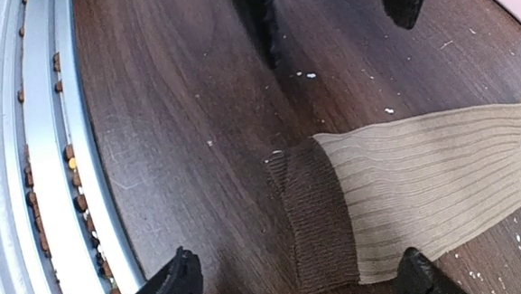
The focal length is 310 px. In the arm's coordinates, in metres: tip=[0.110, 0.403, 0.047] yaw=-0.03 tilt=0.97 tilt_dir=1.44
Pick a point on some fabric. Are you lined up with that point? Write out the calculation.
Fabric: at (424, 182)
Going straight down, the gripper lands at: (286, 268)
Offset right in the picture ≈ 0.076 m
Offset up in the picture ≈ 0.041 m
Picture right, in the arm's axes = (cos(yaw), sin(yaw)) = (cos(-0.03), sin(-0.03)) = (1.000, -0.030)
Picture up, in the arm's axes = (-sin(yaw), cos(yaw)) = (0.030, 1.000)
Move = offset right × picture right + offset up × picture up = 0.076 × (1.000, -0.030) + 0.041 × (0.030, 1.000) = (0.077, 0.039) m
Target = tip + move = (0.110, 0.403) + (0.077, 0.039) = (0.187, 0.442) m
Distance to move = √(0.077² + 0.039²) = 0.086 m
Lined up (within 0.02 m)? 0.086 ≥ 0.02, so no
